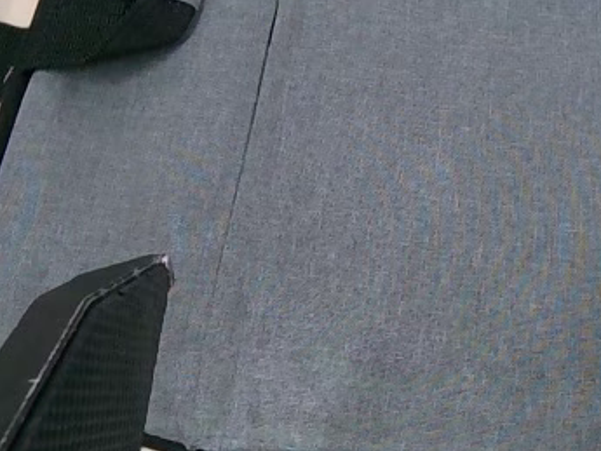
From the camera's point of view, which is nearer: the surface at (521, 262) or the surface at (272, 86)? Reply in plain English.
When the surface at (521, 262) and the surface at (272, 86) are compared by distance to the camera, the closer is the surface at (521, 262).

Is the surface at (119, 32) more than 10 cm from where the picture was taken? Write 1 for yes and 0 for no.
1

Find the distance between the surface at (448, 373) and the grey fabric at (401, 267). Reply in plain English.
Between the surface at (448, 373) and the grey fabric at (401, 267), the distance is 3.0 cm.

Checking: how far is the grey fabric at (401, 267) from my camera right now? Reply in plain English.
In this image, the depth of the grey fabric at (401, 267) is roughly 17.7 cm.

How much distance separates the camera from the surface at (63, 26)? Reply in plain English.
The distance from the camera to the surface at (63, 26) is 21.4 cm.

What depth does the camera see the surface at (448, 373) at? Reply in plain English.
The estimated depth of the surface at (448, 373) from the camera is 16.5 cm.

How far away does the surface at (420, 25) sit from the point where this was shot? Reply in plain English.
The surface at (420, 25) lies at roughly 20.5 cm from the camera.

